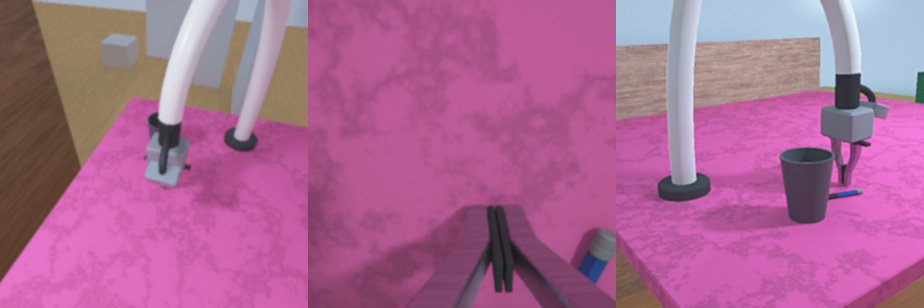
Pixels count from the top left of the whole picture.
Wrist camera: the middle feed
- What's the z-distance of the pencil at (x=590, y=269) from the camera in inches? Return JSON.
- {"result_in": 4.8}
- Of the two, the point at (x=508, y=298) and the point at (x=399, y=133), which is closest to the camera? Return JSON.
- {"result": "point at (x=399, y=133)"}
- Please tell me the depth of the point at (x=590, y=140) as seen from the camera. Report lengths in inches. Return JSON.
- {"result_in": 4.5}
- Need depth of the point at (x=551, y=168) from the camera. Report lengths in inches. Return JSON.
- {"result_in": 4.6}
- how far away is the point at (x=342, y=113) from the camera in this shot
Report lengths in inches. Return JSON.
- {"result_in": 4.5}
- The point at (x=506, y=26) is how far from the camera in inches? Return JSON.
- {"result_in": 4.0}
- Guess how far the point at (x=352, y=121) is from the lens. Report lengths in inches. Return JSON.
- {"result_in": 4.5}
